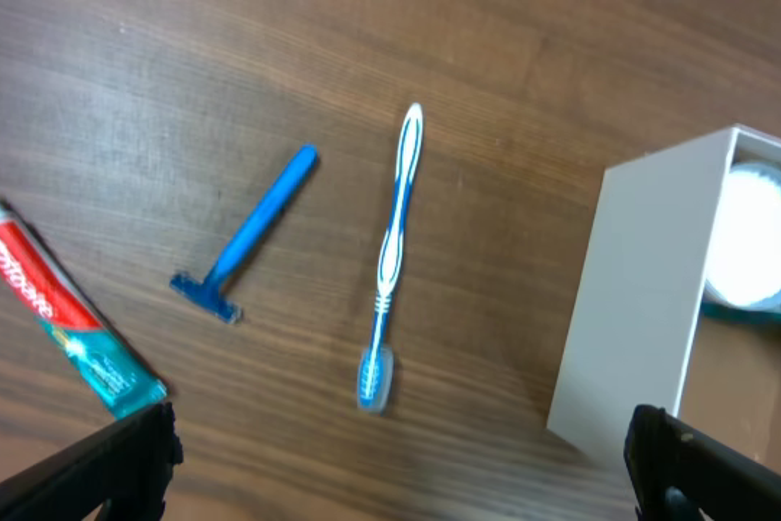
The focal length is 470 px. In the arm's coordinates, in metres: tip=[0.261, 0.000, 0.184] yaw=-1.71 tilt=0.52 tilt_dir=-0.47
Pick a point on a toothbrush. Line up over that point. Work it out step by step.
Toothbrush: at (376, 368)
Going straight down, the gripper lands at: (341, 326)
Gap right in the image ≈ 0.019 m
Gap up in the image ≈ -0.023 m
Image right, in the arm's axes = (cos(yaw), sin(yaw)) = (cos(-1.71), sin(-1.71)) = (-0.139, -0.990)
Image up, in the arm's axes = (-sin(yaw), cos(yaw)) = (0.990, -0.139)
Move = gap right * image right + gap up * image up = 0.019 * (-0.139, -0.990) + (-0.023) * (0.990, -0.139) = (-0.025, -0.016) m
Target = tip + move = (0.261, 0.000) + (-0.025, -0.016) = (0.236, -0.016) m
Distance to move = sqrt((-0.025)^2 + (-0.016)^2) = 0.030 m
Lined up already (within 0.02 m)? 0.030 >= 0.02, so no
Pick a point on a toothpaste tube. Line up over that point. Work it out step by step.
Toothpaste tube: at (125, 385)
Going straight down, the gripper lands at: (341, 326)
Gap right in the image ≈ -0.119 m
Gap up in the image ≈ -0.031 m
Image right, in the arm's axes = (cos(yaw), sin(yaw)) = (cos(-1.71), sin(-1.71)) = (-0.139, -0.990)
Image up, in the arm's axes = (-sin(yaw), cos(yaw)) = (0.990, -0.139)
Move = gap right * image right + gap up * image up = -0.119 * (-0.139, -0.990) + (-0.031) * (0.990, -0.139) = (-0.014, 0.122) m
Target = tip + move = (0.261, 0.000) + (-0.014, 0.122) = (0.247, 0.122) m
Distance to move = sqrt((-0.014)^2 + 0.122^2) = 0.123 m
Lined up already (within 0.02 m)? 0.123 >= 0.02, so no
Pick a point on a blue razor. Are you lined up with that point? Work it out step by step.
Blue razor: at (203, 291)
Going straight down, the gripper lands at: (341, 326)
Gap right in the image ≈ -0.078 m
Gap up in the image ≈ 0.021 m
Image right, in the arm's axes = (cos(yaw), sin(yaw)) = (cos(-1.71), sin(-1.71)) = (-0.139, -0.990)
Image up, in the arm's axes = (-sin(yaw), cos(yaw)) = (0.990, -0.139)
Move = gap right * image right + gap up * image up = -0.078 * (-0.139, -0.990) + 0.021 * (0.990, -0.139) = (0.032, 0.074) m
Target = tip + move = (0.261, 0.000) + (0.032, 0.074) = (0.293, 0.074) m
Distance to move = sqrt(0.032^2 + 0.074^2) = 0.081 m
Lined up (within 0.02 m)? 0.081 >= 0.02, so no
